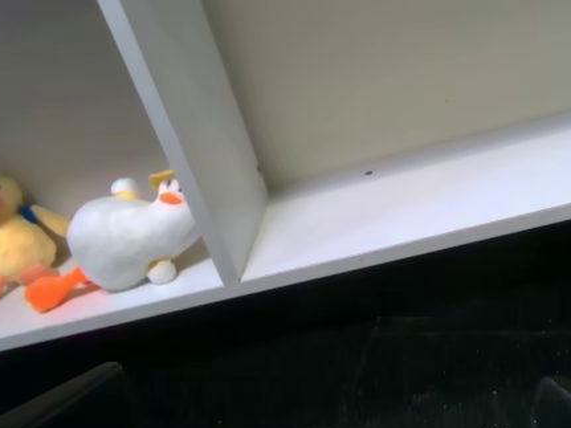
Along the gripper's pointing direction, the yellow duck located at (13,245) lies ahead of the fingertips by 28.2 centimetres.
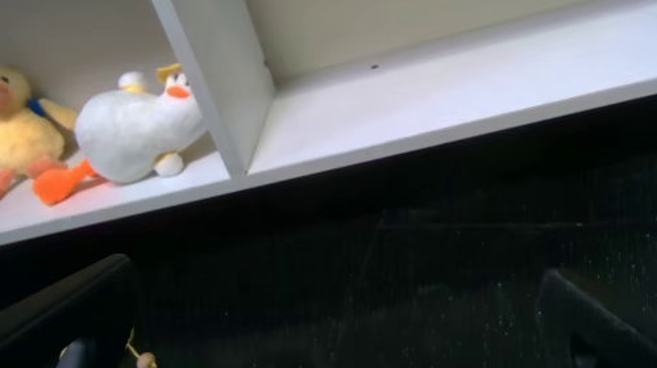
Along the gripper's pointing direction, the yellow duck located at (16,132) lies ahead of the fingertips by 28.5 centimetres.
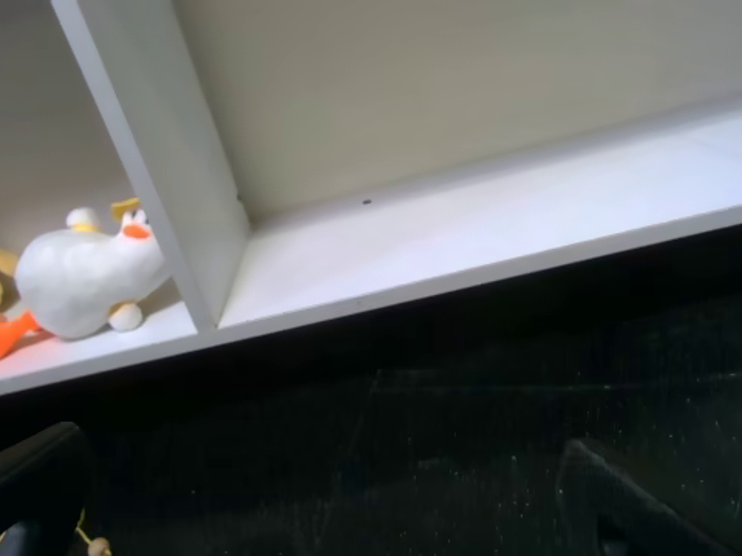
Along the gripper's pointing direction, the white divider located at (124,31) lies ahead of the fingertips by 25.1 centimetres.
